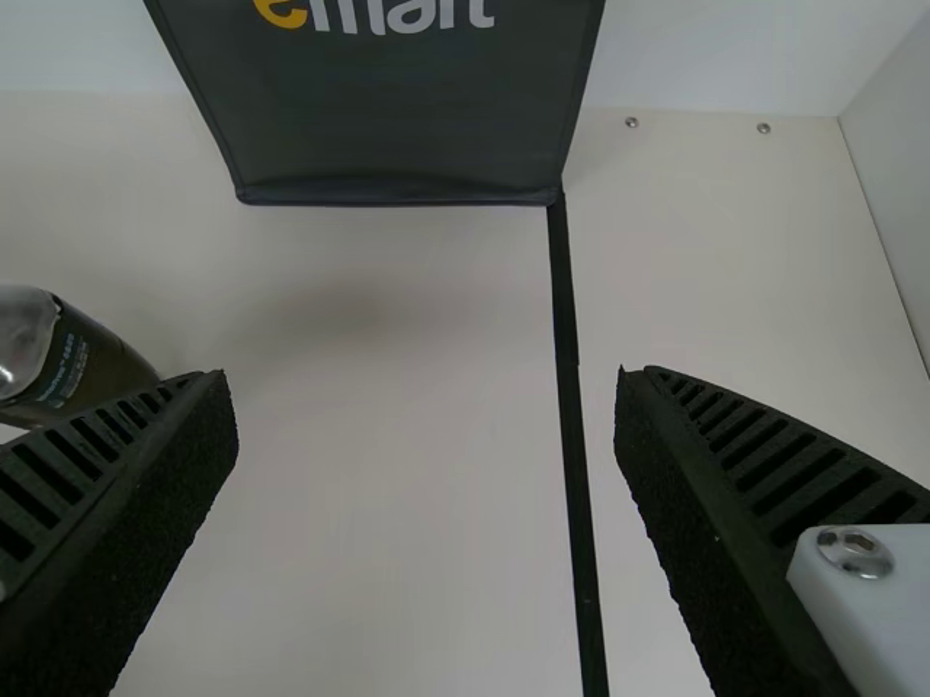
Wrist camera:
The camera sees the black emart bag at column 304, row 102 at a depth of 417 mm.
